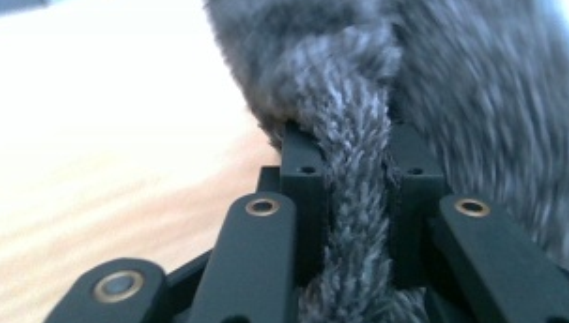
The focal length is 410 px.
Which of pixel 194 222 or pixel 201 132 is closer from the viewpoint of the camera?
pixel 194 222

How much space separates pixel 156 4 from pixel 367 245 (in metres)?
0.375

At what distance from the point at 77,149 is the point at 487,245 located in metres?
0.263

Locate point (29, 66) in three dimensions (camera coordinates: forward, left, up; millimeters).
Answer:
(323, 194, 73)

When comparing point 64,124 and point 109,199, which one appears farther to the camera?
point 64,124

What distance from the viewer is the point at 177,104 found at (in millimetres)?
299

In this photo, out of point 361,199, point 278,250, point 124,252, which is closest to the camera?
point 278,250

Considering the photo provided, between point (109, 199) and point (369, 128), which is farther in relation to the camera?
point (109, 199)

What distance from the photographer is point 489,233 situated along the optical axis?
0.218 ft

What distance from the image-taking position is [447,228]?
7.0cm

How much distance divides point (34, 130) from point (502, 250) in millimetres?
295

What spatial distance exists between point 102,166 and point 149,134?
3.6 cm

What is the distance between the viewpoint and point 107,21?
370 mm

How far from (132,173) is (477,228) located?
0.743ft

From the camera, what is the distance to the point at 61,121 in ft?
0.936

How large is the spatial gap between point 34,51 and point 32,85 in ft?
0.148

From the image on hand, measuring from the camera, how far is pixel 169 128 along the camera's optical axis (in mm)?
282

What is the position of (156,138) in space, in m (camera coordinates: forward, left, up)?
(0.277, 0.084, 0.016)

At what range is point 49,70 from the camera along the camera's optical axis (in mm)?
321

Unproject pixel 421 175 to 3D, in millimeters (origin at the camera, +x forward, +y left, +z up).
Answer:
(81, -28, -3)

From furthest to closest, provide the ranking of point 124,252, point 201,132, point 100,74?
point 100,74
point 201,132
point 124,252

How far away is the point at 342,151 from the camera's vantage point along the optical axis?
91 mm

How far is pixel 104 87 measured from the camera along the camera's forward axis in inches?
12.17
